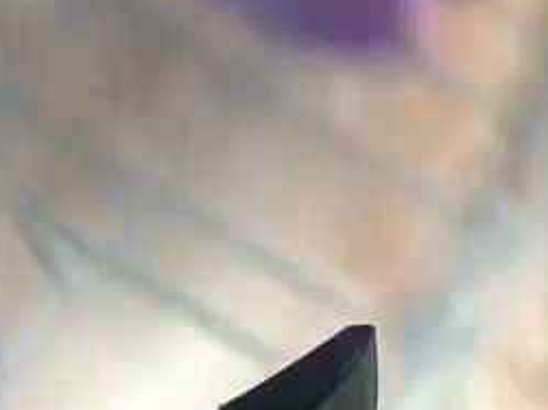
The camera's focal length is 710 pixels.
**What distance separates pixel (337, 158) from the camera?
a: 13.2 inches
b: 114.7 inches
c: 55.8 inches
d: 27.2 inches**
a

**Let me know the depth of pixel (496, 339).
a: 60.2 inches
b: 35.2 inches
c: 12.1 inches
d: 20.6 inches**
c

**What's the depth to pixel (439, 271)?
a: 8.2 inches
b: 12.5 inches**
b

**Now find how far pixel (234, 310) is from pixel (496, 339).
a: 3.0 inches
b: 7.1 inches
c: 1.9 inches
d: 4.6 inches**
d

